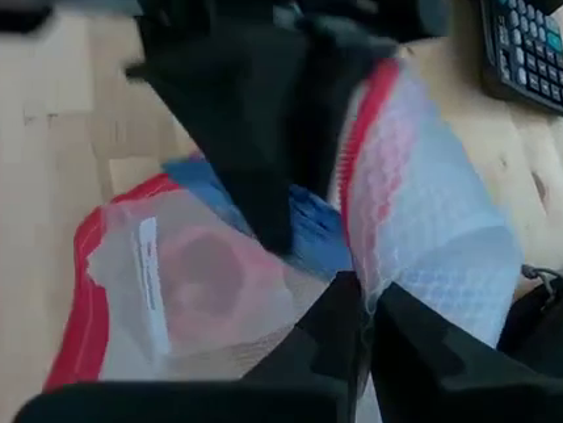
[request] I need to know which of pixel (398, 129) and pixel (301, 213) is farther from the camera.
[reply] pixel (301, 213)
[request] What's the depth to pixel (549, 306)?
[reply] 29.4 cm
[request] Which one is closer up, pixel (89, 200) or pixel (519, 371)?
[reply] pixel (519, 371)
